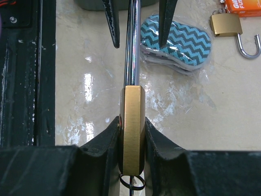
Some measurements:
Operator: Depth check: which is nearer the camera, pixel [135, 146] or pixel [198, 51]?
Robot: Pixel [135, 146].
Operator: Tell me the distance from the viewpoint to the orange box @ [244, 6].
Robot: About 36.3 centimeters.
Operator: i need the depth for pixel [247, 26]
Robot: About 38.0 centimeters.
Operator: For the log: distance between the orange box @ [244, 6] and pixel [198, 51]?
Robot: About 19.1 centimeters.
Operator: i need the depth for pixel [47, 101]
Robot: About 33.7 centimeters.
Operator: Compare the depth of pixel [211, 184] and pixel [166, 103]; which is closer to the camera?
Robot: Pixel [211, 184].
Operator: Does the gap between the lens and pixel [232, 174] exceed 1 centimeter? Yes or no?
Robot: Yes.
